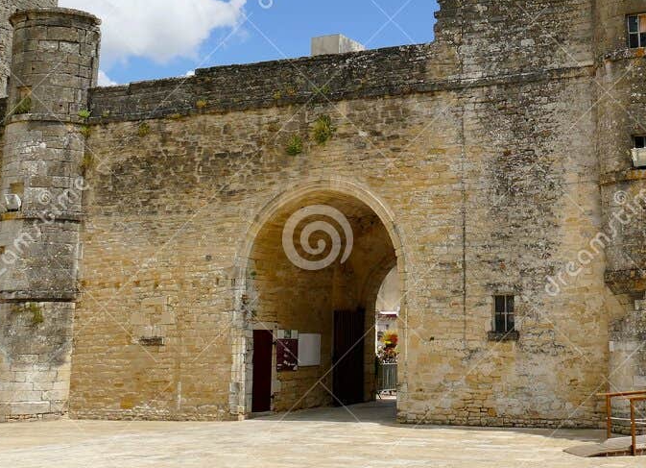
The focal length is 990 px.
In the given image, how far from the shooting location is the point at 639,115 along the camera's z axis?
14.4m

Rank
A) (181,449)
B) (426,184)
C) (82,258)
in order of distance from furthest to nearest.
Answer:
(82,258) > (426,184) > (181,449)

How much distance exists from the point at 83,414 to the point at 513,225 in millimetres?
8964

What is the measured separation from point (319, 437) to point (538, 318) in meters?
3.86

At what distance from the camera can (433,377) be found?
652 inches

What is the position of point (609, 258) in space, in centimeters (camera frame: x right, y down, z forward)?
(430, 38, 1459)

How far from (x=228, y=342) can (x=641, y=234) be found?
313 inches

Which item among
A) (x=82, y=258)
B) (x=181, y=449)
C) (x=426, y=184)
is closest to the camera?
(x=181, y=449)

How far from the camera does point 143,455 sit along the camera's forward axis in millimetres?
13613

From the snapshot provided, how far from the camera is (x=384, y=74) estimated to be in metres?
17.3

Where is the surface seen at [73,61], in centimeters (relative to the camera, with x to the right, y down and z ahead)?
(-484, -339, 1994)

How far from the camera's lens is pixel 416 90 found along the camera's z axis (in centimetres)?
1693

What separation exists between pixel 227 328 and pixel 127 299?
221 centimetres

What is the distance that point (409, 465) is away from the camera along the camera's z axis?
38.2ft

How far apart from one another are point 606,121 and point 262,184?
656cm

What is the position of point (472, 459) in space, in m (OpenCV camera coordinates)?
(1.80, 2.67, 12.00)

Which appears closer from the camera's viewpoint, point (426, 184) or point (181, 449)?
point (181, 449)

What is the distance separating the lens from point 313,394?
21148mm

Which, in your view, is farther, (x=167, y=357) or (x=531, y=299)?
(x=167, y=357)

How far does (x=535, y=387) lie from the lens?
51.5 feet

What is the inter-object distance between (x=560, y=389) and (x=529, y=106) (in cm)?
456

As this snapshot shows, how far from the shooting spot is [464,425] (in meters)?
16.2
